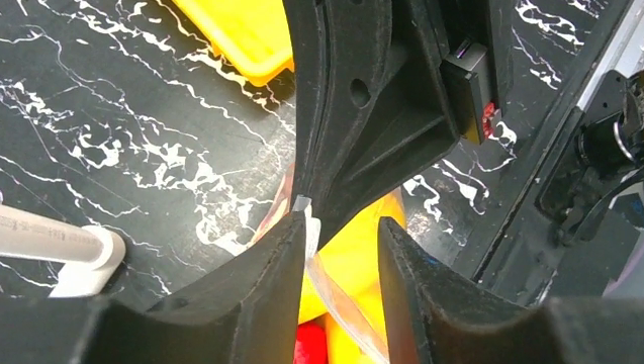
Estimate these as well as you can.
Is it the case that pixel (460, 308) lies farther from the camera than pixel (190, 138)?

no

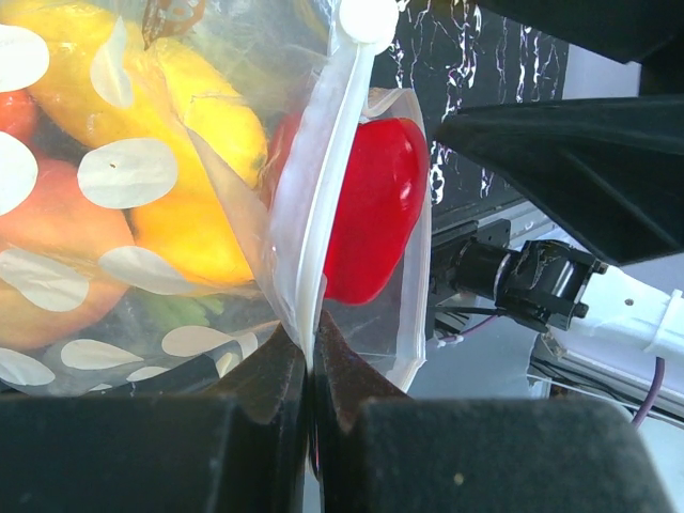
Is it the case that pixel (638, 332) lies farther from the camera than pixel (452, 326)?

no

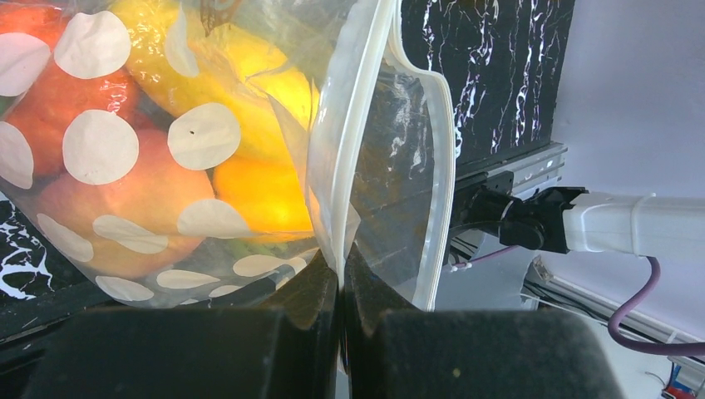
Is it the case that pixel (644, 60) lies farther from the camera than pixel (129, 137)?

yes

